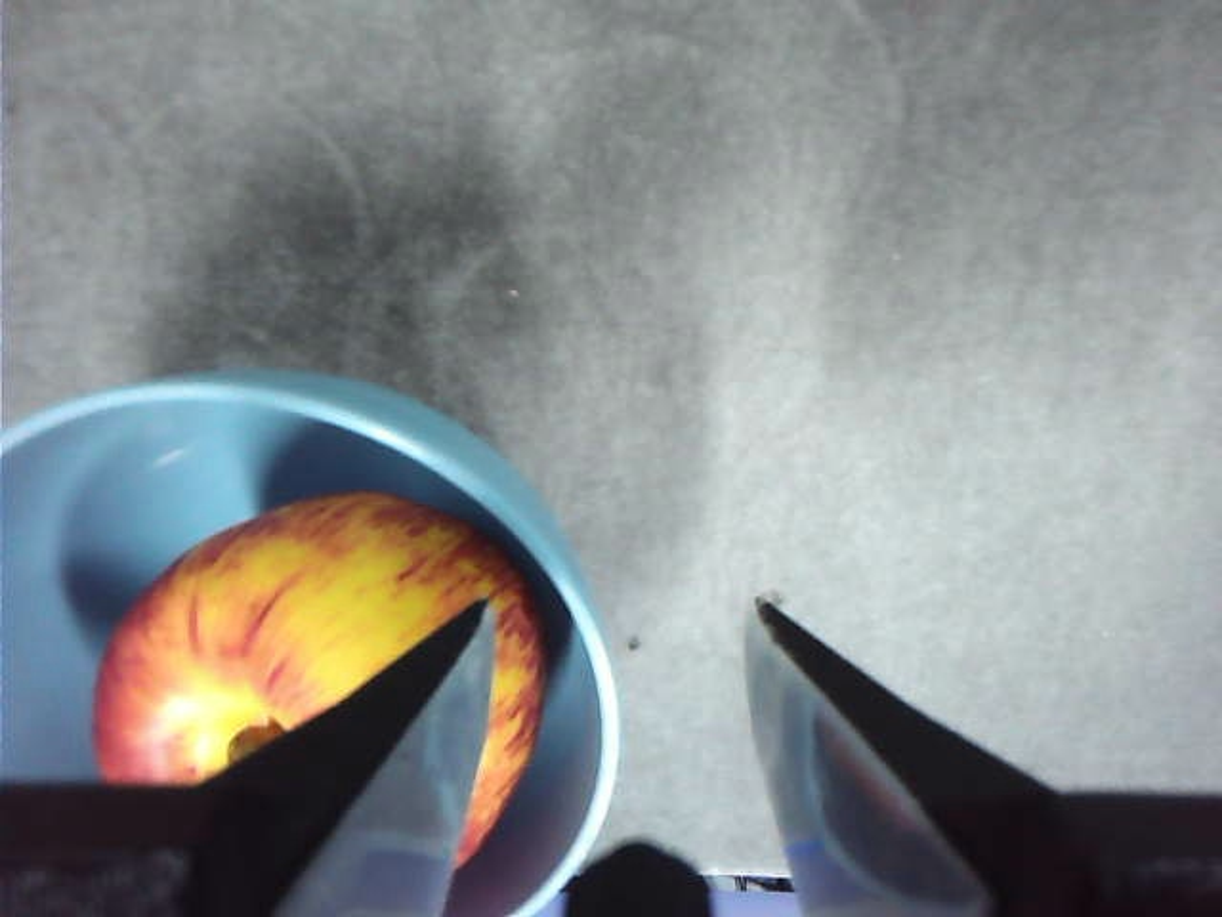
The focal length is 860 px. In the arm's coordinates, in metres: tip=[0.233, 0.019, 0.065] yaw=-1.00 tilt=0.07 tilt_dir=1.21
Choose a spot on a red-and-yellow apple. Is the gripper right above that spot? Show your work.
Red-and-yellow apple: at (289, 612)
Where the gripper would land: (636, 486)
Error right in the picture ≈ -0.052 m
Error up in the picture ≈ 0.000 m
Picture right, in the arm's axes = (cos(yaw), sin(yaw)) = (cos(-1.00), sin(-1.00)) = (0.540, -0.841)
Picture up, in the arm's axes = (-sin(yaw), cos(yaw)) = (0.841, 0.540)
Move = error right × picture right + error up × picture up = -0.052 × (0.540, -0.841) + 0.000 × (0.841, 0.540) = (-0.028, 0.044) m
New position = tip + move = (0.233, 0.019) + (-0.028, 0.044) = (0.205, 0.063) m
Length of the move = √((-0.028)² + 0.044²) = 0.052 m
Lined up (within 0.02 m)? 0.052 ≥ 0.02, so no
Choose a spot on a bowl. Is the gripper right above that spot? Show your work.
Bowl: at (115, 478)
Where the gripper would land: (636, 486)
Error right in the picture ≈ -0.102 m
Error up in the picture ≈ 0.008 m
Picture right, in the arm's axes = (cos(yaw), sin(yaw)) = (cos(-1.00), sin(-1.00)) = (0.540, -0.841)
Picture up, in the arm's axes = (-sin(yaw), cos(yaw)) = (0.841, 0.540)
Move = error right × picture right + error up × picture up = -0.102 × (0.540, -0.841) + 0.008 × (0.841, 0.540) = (-0.048, 0.090) m
New position = tip + move = (0.233, 0.019) + (-0.048, 0.090) = (0.185, 0.109) m
Length of the move = √((-0.048)² + 0.090²) = 0.102 m
Lined up (within 0.02 m)? 0.102 ≥ 0.02, so no
